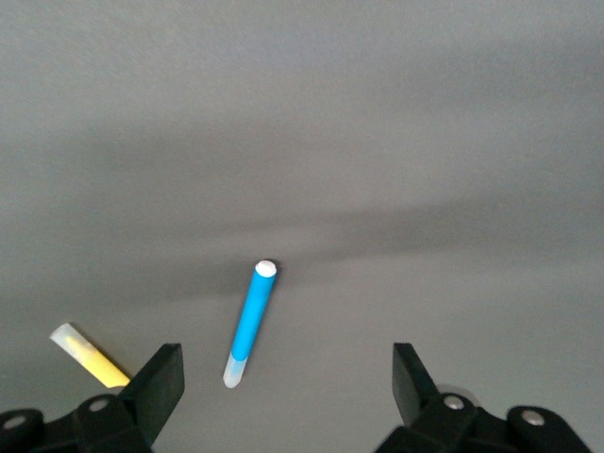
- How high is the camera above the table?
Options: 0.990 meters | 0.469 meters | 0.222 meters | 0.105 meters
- 0.222 meters
